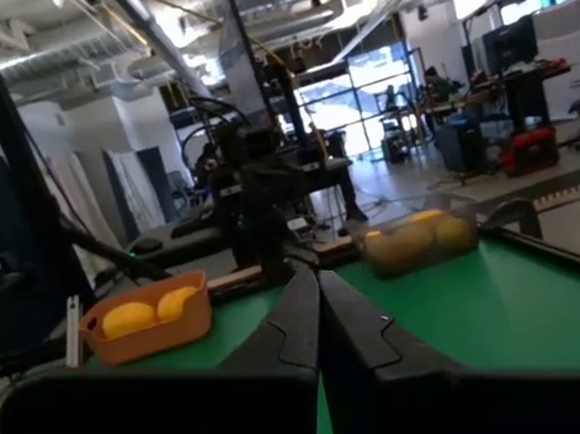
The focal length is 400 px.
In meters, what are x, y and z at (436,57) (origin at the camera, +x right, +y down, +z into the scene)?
(1.912, -2.092, 5.234)

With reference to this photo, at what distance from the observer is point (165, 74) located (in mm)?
5017

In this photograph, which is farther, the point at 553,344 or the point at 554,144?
the point at 554,144

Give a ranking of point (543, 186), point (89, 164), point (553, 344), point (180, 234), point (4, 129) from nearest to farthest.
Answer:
point (553, 344) < point (4, 129) < point (180, 234) < point (543, 186) < point (89, 164)

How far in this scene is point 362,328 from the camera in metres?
0.07

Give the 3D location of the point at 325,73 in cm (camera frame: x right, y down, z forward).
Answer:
(46.9, -190.3, 527.8)

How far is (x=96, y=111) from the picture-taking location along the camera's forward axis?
16.011ft

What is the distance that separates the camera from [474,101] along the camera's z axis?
394.7cm

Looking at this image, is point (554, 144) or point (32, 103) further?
point (32, 103)

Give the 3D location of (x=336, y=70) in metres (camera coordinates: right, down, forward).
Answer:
(0.617, -1.939, 5.289)

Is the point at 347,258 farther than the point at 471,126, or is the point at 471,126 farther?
the point at 471,126

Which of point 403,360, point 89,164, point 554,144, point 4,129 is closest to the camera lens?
point 403,360

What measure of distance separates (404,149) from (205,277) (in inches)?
191.77

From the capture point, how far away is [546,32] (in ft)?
13.16

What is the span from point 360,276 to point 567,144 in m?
4.02

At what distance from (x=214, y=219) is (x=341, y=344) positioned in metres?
1.14

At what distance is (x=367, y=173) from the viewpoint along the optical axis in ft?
16.77

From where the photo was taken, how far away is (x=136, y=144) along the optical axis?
5056 millimetres

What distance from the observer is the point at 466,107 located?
4.18 meters

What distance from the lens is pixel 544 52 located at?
403.7 cm

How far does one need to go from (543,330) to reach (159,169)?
4.98 meters

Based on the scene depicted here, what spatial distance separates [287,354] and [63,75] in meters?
5.44

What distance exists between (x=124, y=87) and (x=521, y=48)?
4.38m
